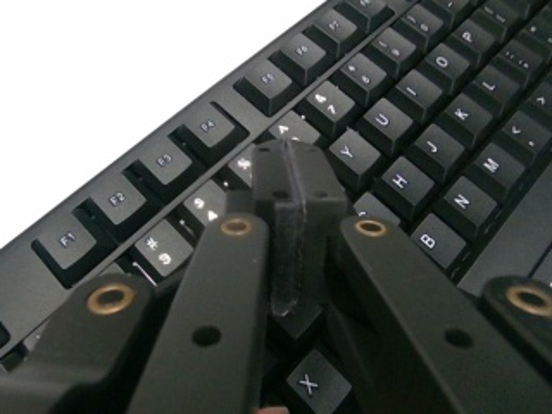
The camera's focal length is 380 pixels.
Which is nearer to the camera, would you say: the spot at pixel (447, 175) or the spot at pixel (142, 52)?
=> the spot at pixel (447, 175)
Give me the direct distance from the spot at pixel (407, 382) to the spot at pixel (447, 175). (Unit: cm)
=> approx. 9.1 cm
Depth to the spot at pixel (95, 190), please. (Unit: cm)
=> approx. 11.4 cm
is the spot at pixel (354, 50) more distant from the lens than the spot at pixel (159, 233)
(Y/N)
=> Y
